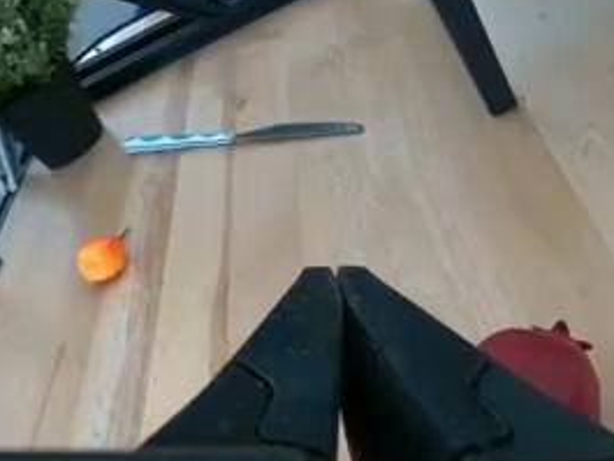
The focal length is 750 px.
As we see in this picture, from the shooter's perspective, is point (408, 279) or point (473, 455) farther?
point (408, 279)

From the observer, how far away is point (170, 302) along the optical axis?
1.446 ft

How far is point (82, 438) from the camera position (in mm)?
390

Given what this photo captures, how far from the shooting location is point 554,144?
387 millimetres

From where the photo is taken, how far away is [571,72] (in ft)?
1.38

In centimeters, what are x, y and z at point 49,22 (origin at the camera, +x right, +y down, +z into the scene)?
(-20.8, -16.8, 58.1)

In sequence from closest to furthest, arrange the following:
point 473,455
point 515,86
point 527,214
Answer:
1. point 473,455
2. point 527,214
3. point 515,86

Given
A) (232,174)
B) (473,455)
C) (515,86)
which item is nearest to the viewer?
(473,455)

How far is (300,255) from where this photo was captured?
0.42m

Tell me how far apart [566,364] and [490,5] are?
1.084ft

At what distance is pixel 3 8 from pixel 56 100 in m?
0.10

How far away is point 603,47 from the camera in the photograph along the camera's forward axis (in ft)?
1.40

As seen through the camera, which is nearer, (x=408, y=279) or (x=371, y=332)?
(x=371, y=332)

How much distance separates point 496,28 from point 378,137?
0.11m

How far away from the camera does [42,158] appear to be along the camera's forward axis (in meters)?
0.65

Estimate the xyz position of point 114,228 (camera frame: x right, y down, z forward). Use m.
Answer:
(-0.140, -0.002, 0.536)

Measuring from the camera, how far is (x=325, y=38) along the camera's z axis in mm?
602

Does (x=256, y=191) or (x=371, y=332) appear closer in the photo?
(x=371, y=332)

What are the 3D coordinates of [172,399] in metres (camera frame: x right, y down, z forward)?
(-0.068, 0.084, 0.381)

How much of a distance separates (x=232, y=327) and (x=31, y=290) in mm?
201

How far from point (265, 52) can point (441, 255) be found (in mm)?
331

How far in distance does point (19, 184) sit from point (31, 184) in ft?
0.06

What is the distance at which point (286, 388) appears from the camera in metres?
0.07
